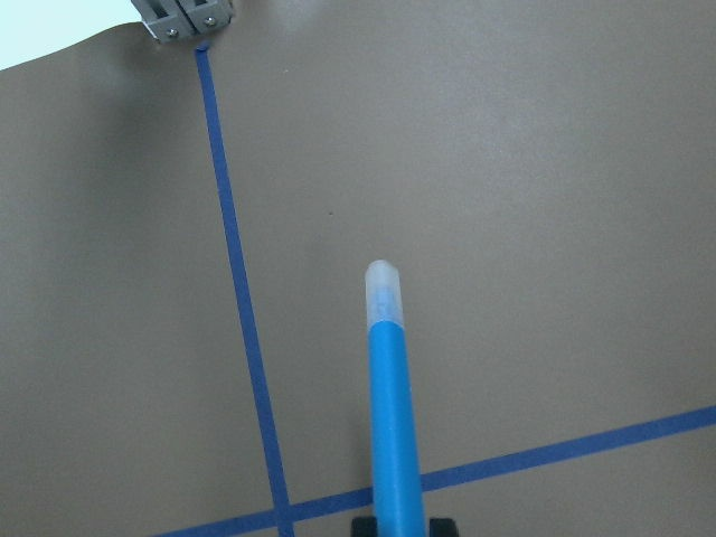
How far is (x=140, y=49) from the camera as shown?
0.36 meters

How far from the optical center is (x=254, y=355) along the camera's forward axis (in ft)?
0.90

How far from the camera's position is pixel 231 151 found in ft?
1.05

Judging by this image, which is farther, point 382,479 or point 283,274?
point 283,274

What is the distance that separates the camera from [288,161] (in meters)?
0.31

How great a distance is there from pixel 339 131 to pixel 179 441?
197mm

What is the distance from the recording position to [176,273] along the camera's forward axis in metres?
0.30

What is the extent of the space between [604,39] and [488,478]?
0.27 m

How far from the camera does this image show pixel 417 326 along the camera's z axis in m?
0.27

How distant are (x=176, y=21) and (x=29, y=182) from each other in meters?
0.14

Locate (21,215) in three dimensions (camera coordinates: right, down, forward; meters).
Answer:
(-0.211, -0.032, 0.322)

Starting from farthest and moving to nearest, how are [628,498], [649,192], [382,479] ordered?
[649,192]
[628,498]
[382,479]

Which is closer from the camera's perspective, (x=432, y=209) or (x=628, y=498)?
(x=628, y=498)

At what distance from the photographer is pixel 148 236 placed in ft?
1.00

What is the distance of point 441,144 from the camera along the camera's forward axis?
304 mm

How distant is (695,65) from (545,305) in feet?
0.58

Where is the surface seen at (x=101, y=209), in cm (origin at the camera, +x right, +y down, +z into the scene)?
(-15.8, -3.5, 31.6)

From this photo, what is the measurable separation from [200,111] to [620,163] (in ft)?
0.84

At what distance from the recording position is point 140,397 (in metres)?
0.27

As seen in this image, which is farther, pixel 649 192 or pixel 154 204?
pixel 154 204

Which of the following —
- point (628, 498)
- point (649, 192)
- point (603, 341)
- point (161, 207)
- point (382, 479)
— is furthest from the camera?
point (161, 207)

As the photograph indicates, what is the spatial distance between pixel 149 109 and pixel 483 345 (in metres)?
0.26

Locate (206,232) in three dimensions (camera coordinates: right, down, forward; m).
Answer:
(-0.089, -0.020, 0.303)
